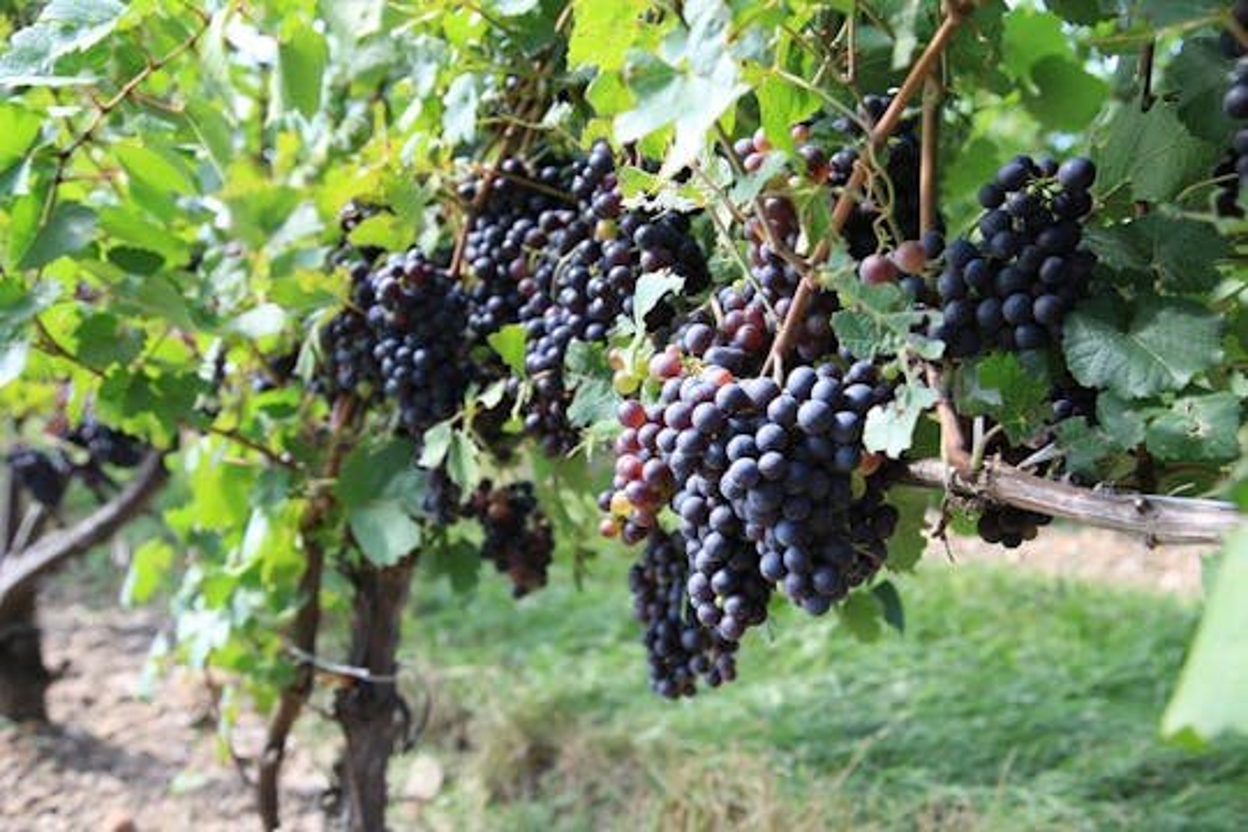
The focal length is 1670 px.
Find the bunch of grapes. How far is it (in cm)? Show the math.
Position in the image: (567, 269)
Edges: (525, 428), (602, 142)
Size in pixels = sqrt((602 - 525)^2 + (428 - 142)^2) = 296 px
Real size ≈ 16.3 cm
Depth = focal length * real size / size in pixels = 1670 * 16.3 / 296 = 92.0 cm
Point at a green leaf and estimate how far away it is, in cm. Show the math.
Position in the image: (1140, 345)
Edges: (1064, 347), (1221, 340)
Size in pixels = sqrt((1221 - 1064)^2 + (347 - 340)^2) = 157 px
Real size ≈ 6.2 cm
Depth = focal length * real size / size in pixels = 1670 * 6.2 / 157 = 65.9 cm
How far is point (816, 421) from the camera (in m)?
0.67
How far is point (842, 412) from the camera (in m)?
0.68
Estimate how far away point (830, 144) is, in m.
0.75
